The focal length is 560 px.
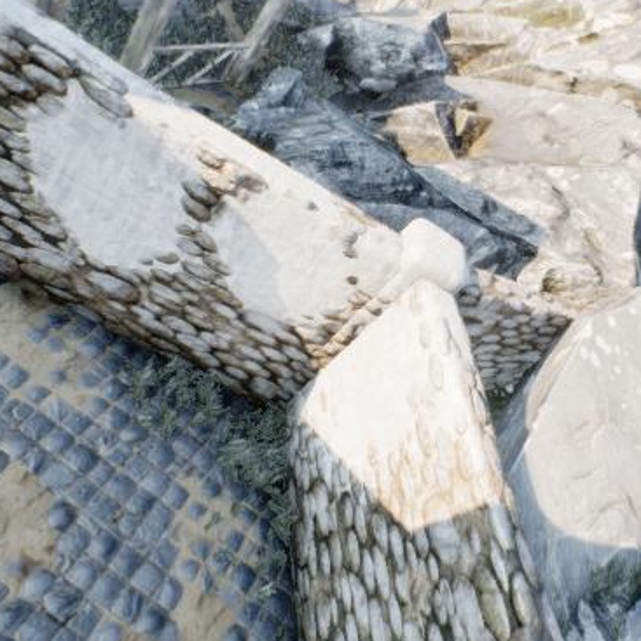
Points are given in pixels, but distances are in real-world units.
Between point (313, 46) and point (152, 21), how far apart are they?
21.0ft

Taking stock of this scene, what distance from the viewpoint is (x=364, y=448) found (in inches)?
230

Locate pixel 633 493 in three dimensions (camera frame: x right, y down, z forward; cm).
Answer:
(324, 178, 555)

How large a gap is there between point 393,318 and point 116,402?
3.15 m

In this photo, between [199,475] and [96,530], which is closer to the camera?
[96,530]

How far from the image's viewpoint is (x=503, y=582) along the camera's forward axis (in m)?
4.16

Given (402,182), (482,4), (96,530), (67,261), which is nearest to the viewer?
(96,530)

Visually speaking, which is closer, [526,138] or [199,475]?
[199,475]

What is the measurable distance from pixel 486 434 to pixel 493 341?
2469mm

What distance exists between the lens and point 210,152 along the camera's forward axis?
5.08m

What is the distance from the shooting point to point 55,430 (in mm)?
6160

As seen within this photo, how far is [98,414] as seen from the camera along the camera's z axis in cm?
645

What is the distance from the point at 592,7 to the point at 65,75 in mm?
13675

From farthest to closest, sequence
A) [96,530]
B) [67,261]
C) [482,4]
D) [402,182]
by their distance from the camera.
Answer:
1. [482,4]
2. [402,182]
3. [67,261]
4. [96,530]

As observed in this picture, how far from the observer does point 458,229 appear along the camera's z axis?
8.20m

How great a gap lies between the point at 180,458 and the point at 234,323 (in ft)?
5.09

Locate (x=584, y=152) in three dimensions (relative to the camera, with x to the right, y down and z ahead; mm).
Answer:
(5090, -3240, 9854)

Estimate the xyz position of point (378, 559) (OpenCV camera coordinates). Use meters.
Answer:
(0.57, 2.16, 5.38)

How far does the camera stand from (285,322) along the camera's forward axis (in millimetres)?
6366

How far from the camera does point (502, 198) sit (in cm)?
905

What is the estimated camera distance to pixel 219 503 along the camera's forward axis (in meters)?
6.57

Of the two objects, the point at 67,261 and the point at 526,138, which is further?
the point at 526,138

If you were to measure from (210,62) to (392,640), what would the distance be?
371 inches
